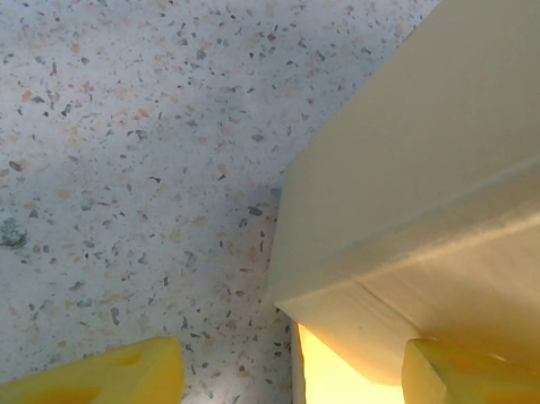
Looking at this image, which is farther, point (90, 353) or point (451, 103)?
point (90, 353)

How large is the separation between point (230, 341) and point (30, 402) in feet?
0.258

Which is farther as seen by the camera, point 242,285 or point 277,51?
point 277,51

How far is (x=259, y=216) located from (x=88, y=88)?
68 mm

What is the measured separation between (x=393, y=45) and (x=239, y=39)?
0.228 ft

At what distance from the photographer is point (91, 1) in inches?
5.69

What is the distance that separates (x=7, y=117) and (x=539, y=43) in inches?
5.31

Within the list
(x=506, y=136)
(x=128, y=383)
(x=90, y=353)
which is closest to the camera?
(x=506, y=136)

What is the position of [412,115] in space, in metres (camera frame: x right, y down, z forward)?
(0.025, -0.015, 0.075)

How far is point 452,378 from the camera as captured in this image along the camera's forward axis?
0.070 m

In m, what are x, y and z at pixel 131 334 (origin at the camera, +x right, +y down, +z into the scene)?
(-0.041, 0.039, 0.132)

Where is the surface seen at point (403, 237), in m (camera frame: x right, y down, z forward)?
(0.021, 0.005, 0.068)

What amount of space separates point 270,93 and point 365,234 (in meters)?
0.096

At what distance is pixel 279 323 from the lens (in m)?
0.147

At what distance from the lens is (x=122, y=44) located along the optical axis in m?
0.146

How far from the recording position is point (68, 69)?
138mm

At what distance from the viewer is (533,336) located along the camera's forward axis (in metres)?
0.068

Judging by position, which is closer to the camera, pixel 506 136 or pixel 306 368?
pixel 506 136

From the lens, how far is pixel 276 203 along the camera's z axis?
15.5cm

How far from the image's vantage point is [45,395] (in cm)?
7.1

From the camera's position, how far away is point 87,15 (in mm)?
143

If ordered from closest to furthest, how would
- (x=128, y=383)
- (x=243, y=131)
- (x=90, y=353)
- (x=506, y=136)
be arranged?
1. (x=506, y=136)
2. (x=128, y=383)
3. (x=90, y=353)
4. (x=243, y=131)
